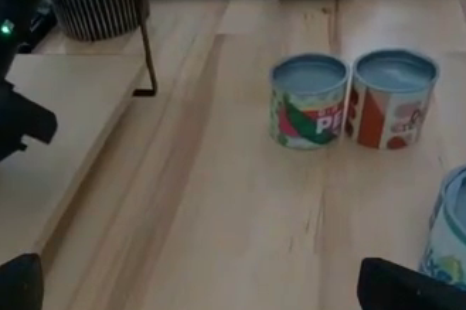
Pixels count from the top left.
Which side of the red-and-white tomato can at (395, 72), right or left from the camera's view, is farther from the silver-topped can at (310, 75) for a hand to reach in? right
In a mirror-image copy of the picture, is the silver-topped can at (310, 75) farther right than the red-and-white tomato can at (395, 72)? yes
